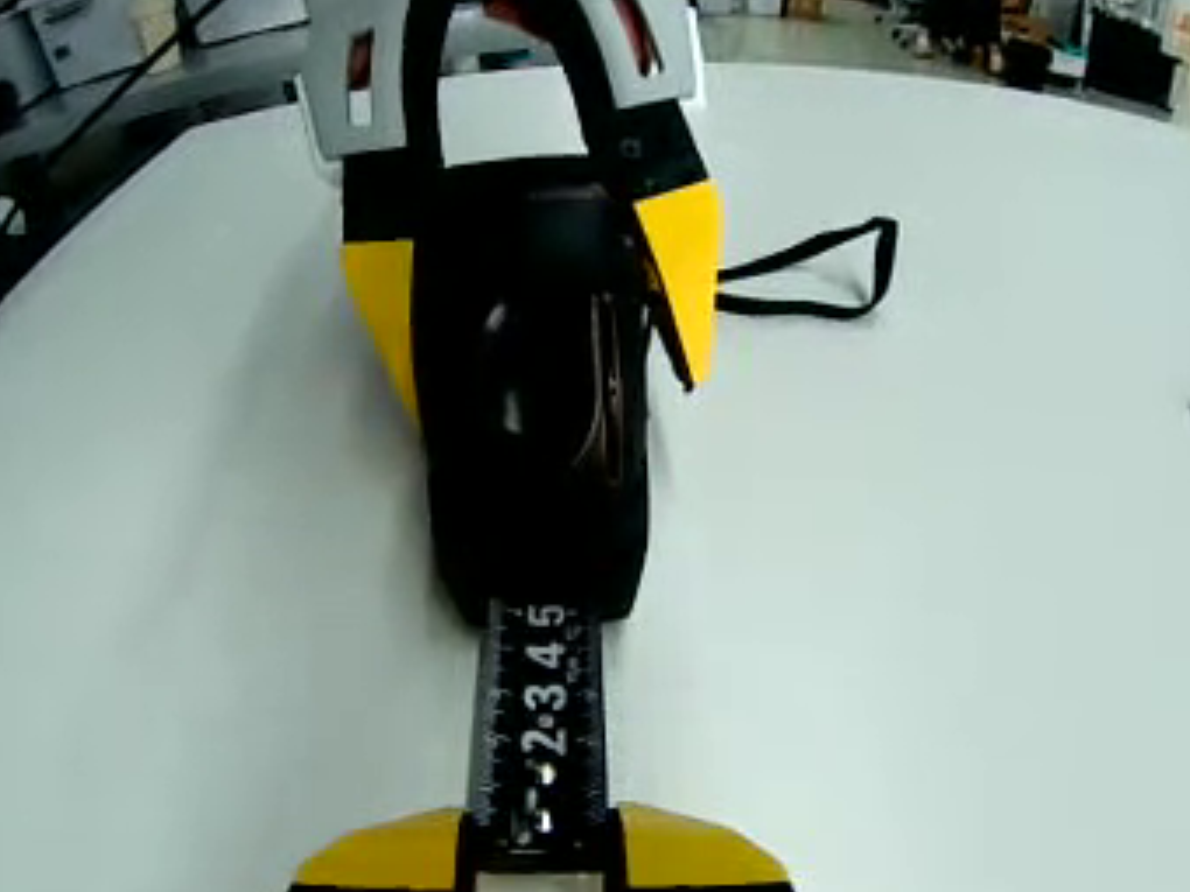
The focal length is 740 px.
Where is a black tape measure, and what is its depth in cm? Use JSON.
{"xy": [540, 701], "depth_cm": 13.0}
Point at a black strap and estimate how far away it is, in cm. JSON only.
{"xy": [880, 225], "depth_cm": 23.9}
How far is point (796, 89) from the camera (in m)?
0.470
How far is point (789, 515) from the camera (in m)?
0.183
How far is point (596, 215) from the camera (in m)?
0.131
